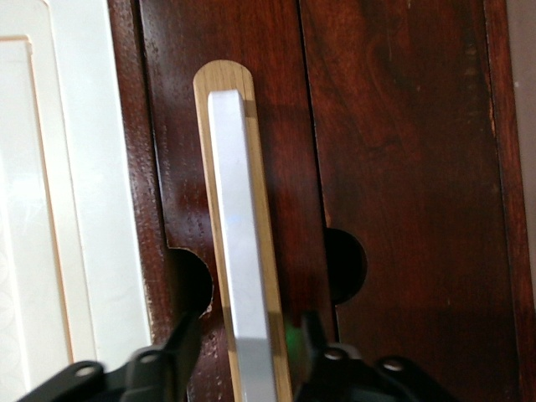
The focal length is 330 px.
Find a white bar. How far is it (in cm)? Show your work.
Pixel: (226, 108)
Endpoints: (224, 249), (259, 244)
Span in pixels = √((259 − 224)² + (249 − 244)²) = 35 px
True span ≈ 1.4 cm
Distance = focal length × true span / span in pixels = 330 × 1.4 / 35 = 13.2 cm
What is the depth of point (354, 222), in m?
0.16
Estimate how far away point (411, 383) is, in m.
0.10
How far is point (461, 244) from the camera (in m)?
0.17
